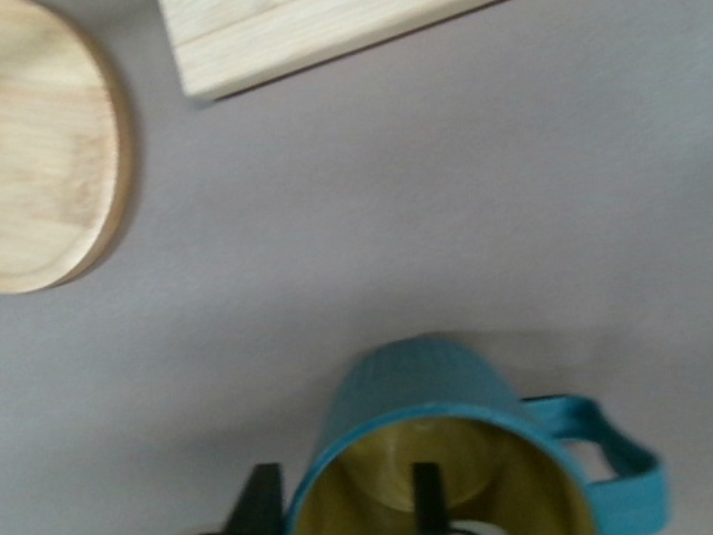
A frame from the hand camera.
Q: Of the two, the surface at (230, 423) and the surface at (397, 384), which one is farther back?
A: the surface at (230, 423)
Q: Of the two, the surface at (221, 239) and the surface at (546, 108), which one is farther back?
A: the surface at (221, 239)
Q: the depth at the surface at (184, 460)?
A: ~285 millimeters
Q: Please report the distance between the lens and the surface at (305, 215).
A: ~251 millimeters
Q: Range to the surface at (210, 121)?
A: ~257 millimeters
